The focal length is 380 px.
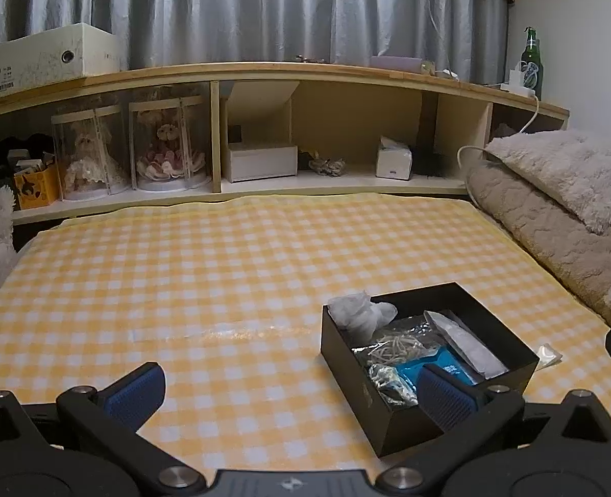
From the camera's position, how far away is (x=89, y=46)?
61.1 centimetres

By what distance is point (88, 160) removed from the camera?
0.767 meters

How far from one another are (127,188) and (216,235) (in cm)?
33.5

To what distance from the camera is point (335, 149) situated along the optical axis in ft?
3.559

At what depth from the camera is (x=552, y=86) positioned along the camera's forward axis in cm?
98.6

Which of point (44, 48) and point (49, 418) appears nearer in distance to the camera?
point (49, 418)

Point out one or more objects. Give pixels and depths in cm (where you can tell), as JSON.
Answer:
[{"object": "yellow checked cloth", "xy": [210, 277], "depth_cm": 57.1}, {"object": "white pouch", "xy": [468, 345], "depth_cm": 39.2}, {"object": "black open box", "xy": [395, 421], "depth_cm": 29.7}, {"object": "blue packet", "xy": [409, 370], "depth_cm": 36.2}, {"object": "white crumpled wad", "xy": [361, 311], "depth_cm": 40.1}, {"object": "small clear wrapper", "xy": [546, 354]}]

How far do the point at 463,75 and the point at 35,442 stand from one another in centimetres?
135.7

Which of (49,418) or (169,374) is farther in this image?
(169,374)

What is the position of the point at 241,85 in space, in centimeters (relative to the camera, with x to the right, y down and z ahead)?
(-13.9, -36.7, 79.0)

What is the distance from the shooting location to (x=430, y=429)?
1.057 ft

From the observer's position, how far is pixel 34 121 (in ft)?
2.622

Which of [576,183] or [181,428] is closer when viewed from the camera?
[181,428]

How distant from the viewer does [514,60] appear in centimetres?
112.4

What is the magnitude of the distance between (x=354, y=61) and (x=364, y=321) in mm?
930

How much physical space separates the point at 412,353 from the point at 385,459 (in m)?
0.130

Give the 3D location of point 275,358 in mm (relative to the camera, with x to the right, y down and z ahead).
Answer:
(-35, 131, 440)

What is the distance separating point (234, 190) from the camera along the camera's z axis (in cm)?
83.9
